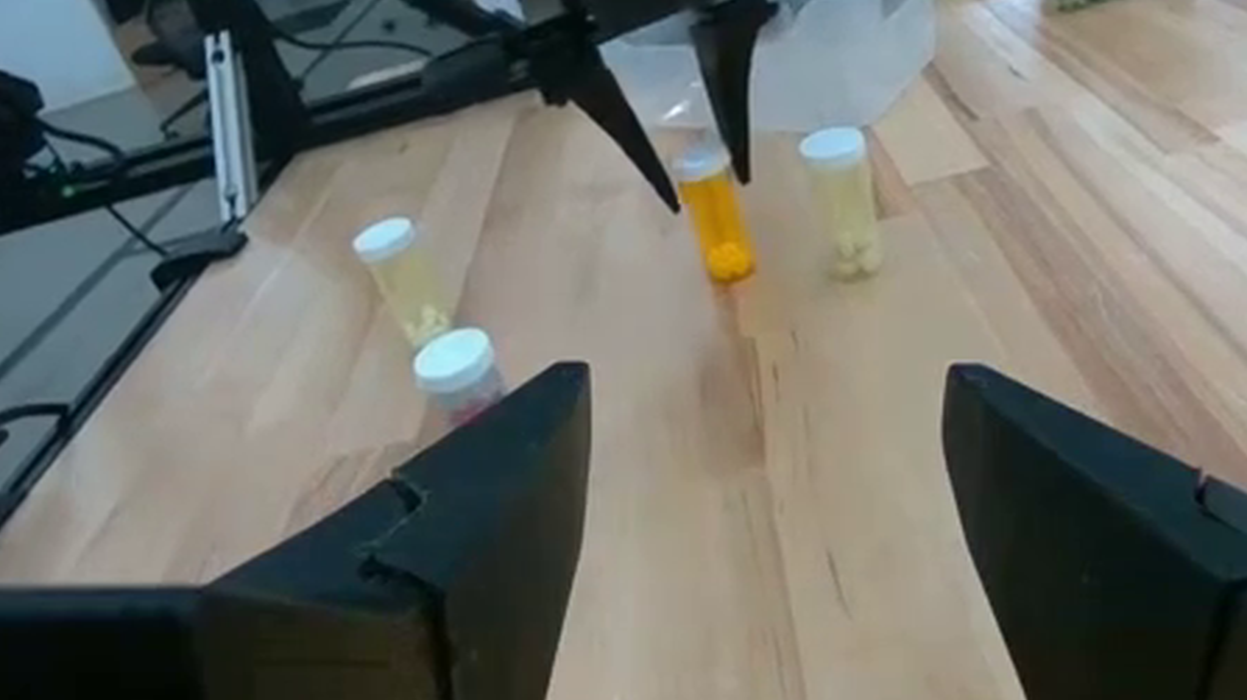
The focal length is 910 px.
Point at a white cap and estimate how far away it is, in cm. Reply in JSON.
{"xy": [456, 358], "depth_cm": 29.6}
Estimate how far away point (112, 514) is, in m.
0.376
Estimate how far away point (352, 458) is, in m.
0.367
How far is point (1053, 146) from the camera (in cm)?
43.8
